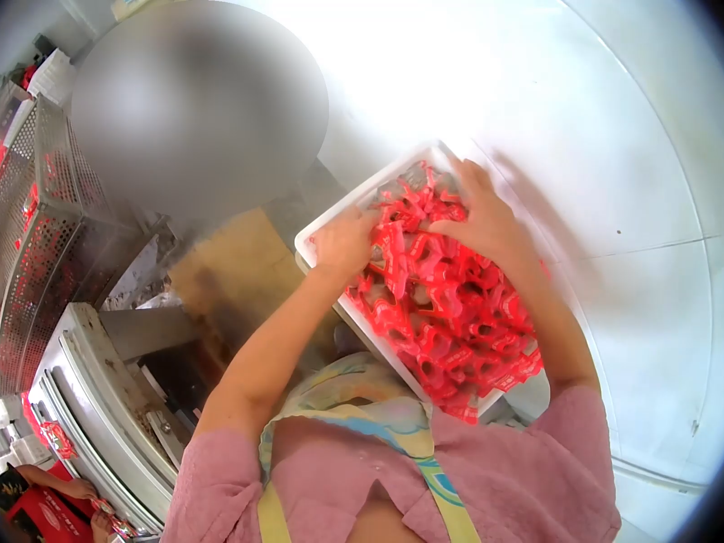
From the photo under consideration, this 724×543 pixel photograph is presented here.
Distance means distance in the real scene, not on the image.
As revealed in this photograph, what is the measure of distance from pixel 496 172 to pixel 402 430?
1.355 ft

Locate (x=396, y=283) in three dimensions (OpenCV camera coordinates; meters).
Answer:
(0.054, 0.019, 0.442)

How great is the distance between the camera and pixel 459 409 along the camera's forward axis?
17.34 inches

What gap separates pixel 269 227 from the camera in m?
1.132

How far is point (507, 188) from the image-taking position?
16.62 inches

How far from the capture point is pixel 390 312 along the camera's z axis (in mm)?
430

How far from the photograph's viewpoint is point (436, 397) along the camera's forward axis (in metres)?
0.434

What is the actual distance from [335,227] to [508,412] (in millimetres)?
1532

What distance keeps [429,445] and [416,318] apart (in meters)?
0.277

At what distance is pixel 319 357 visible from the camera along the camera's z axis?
1.232 m

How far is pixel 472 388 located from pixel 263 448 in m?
0.404

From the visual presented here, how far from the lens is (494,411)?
48.29 inches

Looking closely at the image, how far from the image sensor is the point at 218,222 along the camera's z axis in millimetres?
1135

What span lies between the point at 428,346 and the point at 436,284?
0.099 m

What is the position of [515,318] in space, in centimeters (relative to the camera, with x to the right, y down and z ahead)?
(26.2, 8.0, 41.9)

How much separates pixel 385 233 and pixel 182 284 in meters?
1.196

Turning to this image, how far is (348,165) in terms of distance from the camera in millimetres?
994

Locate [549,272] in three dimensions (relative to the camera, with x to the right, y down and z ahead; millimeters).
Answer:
(357, 4, 442)
